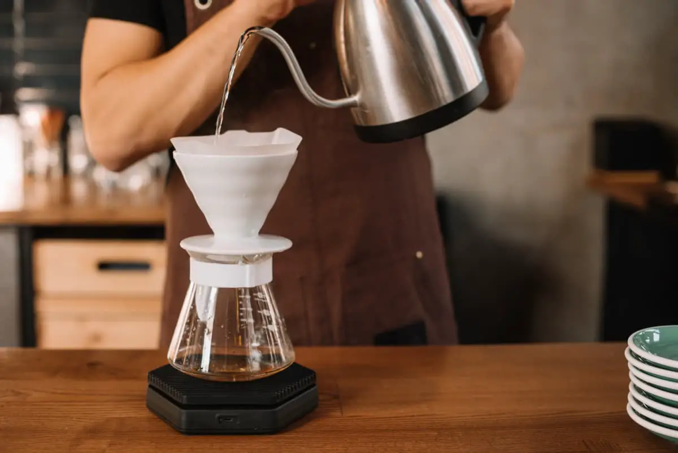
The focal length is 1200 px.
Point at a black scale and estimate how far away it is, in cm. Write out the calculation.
Position in the image: (231, 401)
Edges: (146, 402), (316, 401)
Size in the image = sqrt((316 - 146)**2 + (402 - 401)**2) = 170 px
Physical size ~ 16.8 cm
Distance from the camera = focal length * physical size / size in the image = 1200 * 16.8 / 170 = 118.6 cm
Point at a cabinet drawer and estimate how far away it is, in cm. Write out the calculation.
Position in the image: (98, 267)
Edges: (33, 267), (163, 268)
Size in the image = sqrt((163 - 33)**2 + (268 - 267)**2) = 130 px
Physical size ~ 28.1 cm
Distance from the camera = focal length * physical size / size in the image = 1200 * 28.1 / 130 = 259.4 cm
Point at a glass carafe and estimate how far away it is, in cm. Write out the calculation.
Position in the image: (231, 333)
Edges: (174, 334), (285, 331)
Size in the image = sqrt((285 - 174)**2 + (334 - 331)**2) = 111 px
Physical size ~ 11.3 cm
Distance from the camera = focal length * physical size / size in the image = 1200 * 11.3 / 111 = 122.2 cm
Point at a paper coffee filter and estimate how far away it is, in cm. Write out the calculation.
Position in the image: (239, 143)
Edges: (174, 145), (300, 141)
Size in the image = sqrt((300 - 174)**2 + (145 - 141)**2) = 126 px
Physical size ~ 12.5 cm
Distance from the camera = focal length * physical size / size in the image = 1200 * 12.5 / 126 = 119.0 cm
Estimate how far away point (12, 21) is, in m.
3.150
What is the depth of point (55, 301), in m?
2.596
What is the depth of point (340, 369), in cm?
135.1
